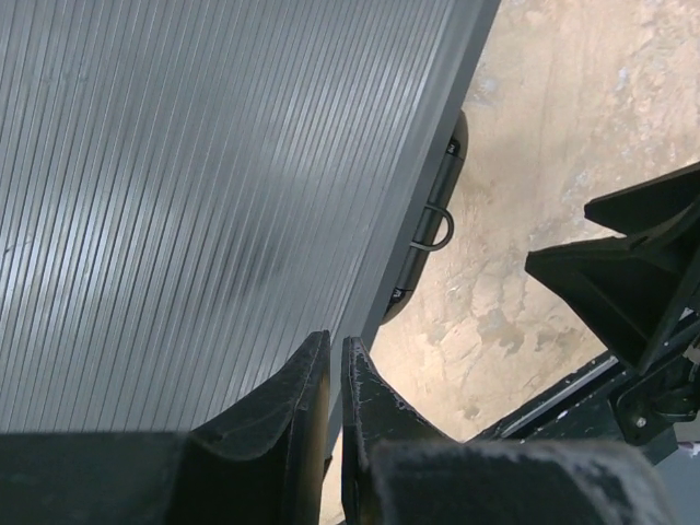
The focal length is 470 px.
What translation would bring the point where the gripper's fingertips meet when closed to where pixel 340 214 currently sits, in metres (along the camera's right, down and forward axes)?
(0.000, -0.044, 0.045)

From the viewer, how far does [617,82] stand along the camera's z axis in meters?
0.325

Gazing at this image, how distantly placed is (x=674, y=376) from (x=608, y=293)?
10.31 inches

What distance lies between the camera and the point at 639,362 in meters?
0.210

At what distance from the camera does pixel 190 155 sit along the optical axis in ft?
0.564

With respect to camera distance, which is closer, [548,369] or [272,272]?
[272,272]

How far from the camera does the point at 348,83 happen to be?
0.179 metres

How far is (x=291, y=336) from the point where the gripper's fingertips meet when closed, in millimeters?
58

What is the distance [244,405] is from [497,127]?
275 mm

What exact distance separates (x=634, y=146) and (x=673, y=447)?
0.997 ft

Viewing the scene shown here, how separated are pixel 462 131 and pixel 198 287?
18.0 cm

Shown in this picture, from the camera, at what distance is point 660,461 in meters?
0.446

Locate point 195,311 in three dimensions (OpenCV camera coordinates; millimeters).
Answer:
(-61, 19, 188)

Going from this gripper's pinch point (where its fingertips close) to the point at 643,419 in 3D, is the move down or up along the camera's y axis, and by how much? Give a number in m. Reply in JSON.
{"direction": "down", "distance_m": 0.117}

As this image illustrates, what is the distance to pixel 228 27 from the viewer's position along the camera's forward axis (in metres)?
0.164

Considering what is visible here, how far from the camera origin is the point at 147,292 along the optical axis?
18.1 centimetres

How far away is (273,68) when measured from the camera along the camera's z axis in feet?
0.561

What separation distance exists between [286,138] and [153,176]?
0.050 metres

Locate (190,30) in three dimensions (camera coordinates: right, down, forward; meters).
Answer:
(-0.054, -0.079, 0.161)

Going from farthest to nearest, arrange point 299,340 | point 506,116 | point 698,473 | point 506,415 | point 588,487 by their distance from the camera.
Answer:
point 698,473 > point 506,415 > point 506,116 > point 299,340 > point 588,487

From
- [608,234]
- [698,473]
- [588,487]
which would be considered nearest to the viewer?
[588,487]

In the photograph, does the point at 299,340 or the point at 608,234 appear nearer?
the point at 299,340

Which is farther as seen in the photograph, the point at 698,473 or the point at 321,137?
the point at 698,473

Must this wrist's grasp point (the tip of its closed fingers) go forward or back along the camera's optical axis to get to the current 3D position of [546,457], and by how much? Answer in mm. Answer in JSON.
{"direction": "back", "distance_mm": 117}

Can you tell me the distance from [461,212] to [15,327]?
0.253 metres

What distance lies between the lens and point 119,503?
3.0 centimetres

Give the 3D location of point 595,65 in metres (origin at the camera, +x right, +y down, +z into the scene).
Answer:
(0.168, -0.135, 0.316)
